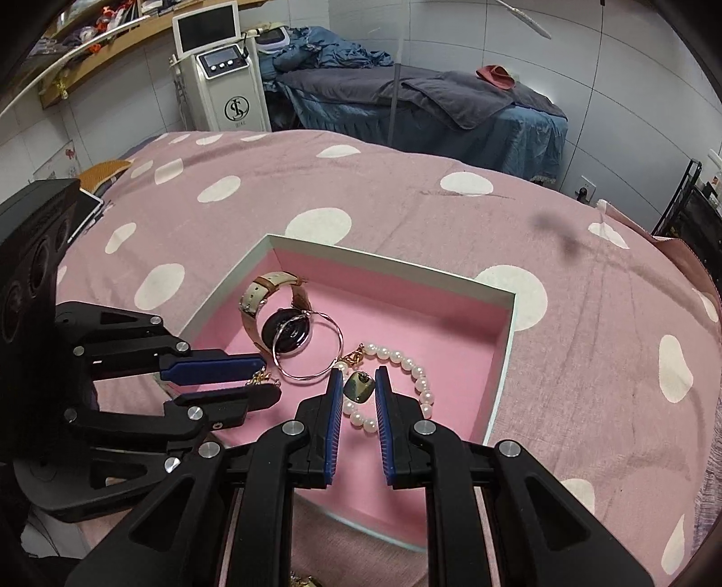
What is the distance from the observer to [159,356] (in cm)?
11.5

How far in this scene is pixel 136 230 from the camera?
315mm

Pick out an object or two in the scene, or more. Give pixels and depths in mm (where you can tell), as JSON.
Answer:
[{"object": "pearl bracelet", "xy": [420, 379]}, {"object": "pink polka-dot cover", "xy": [587, 253], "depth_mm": 212}, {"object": "white machine", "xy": [226, 77]}, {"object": "thin silver hoop", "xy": [312, 348]}, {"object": "beige-strap watch", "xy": [289, 332], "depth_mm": 200}, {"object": "small metallic square pendant", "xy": [359, 389], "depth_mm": 119}]

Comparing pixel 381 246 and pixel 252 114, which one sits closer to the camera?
pixel 381 246

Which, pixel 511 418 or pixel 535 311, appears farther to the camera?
pixel 535 311

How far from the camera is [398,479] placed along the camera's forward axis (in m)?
0.066

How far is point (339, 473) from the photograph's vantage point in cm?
14.4

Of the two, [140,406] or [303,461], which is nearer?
[303,461]

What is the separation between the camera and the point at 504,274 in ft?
0.715

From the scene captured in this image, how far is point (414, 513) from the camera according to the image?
12.2cm

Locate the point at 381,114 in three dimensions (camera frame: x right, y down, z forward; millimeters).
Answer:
(72, -637, 771)

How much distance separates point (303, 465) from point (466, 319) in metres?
0.153

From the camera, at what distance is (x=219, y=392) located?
11.3 centimetres

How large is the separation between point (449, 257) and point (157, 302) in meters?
0.292

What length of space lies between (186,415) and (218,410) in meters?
0.017

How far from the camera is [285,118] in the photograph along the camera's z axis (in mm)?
1406

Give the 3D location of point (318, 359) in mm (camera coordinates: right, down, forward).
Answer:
(-30, 39, 195)

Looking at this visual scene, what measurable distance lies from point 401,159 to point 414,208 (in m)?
0.124
